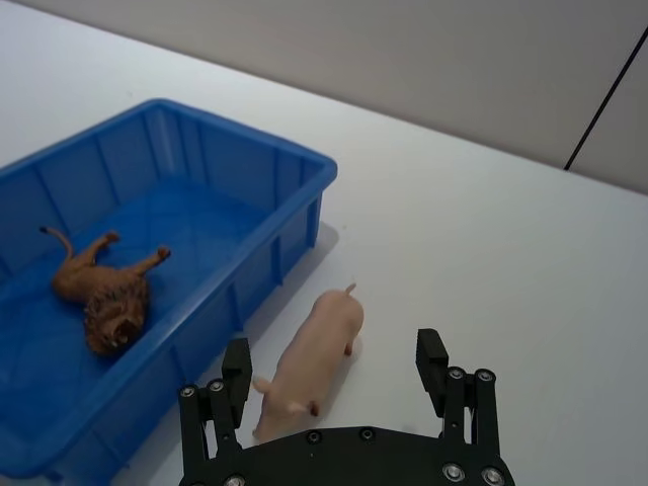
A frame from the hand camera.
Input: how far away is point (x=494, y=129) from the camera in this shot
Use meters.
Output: 0.445 m
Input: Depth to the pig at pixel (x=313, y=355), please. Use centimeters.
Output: 19.7 cm
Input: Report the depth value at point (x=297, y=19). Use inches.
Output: 18.9 in
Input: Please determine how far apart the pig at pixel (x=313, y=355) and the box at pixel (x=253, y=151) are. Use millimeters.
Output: 170 mm
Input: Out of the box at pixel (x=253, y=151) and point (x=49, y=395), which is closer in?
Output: point (x=49, y=395)
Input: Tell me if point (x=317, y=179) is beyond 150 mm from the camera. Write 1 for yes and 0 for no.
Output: 1
